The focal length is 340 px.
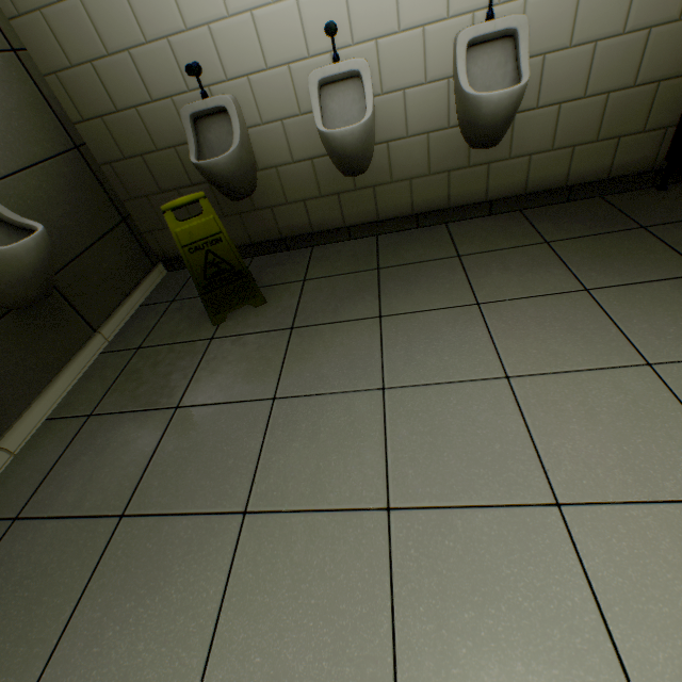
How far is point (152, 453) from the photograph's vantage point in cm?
148

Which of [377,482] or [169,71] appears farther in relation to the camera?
[169,71]

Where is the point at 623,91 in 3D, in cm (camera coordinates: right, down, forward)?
(159, -141, 192)

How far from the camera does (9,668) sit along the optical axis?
100 cm

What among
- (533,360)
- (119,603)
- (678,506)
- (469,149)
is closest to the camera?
(678,506)

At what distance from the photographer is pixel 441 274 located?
6.59ft

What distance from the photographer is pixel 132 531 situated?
48.5 inches

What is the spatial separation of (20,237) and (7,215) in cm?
11

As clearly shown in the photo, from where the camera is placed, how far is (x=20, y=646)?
103 centimetres

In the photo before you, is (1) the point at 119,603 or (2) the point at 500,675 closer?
(2) the point at 500,675

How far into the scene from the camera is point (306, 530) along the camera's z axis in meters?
1.11

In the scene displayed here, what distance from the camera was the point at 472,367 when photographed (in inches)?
57.2

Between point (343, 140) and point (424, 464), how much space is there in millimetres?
1696

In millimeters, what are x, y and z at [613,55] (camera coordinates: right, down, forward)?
(1457, -1526, 1825)

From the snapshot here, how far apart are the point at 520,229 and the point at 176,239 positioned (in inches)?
82.0

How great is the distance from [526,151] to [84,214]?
285 cm

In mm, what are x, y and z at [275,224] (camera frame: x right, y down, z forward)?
(-494, -880, 2570)

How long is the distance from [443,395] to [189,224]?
1.58 meters

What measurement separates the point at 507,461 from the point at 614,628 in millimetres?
437

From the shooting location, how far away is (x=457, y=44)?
1760 mm

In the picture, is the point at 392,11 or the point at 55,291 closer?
the point at 392,11

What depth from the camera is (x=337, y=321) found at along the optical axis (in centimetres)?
189

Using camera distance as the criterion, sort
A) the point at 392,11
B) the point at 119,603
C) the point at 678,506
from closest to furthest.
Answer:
1. the point at 678,506
2. the point at 119,603
3. the point at 392,11
